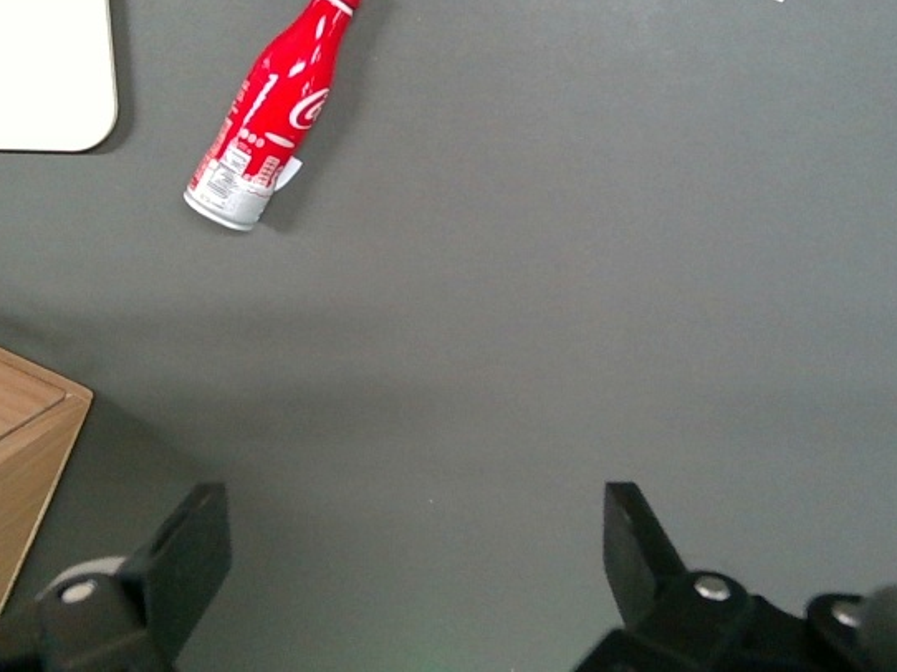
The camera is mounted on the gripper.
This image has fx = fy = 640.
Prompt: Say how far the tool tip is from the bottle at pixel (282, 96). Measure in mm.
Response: 322

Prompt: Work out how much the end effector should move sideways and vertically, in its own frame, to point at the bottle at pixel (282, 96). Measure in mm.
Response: left: 100, up: 135

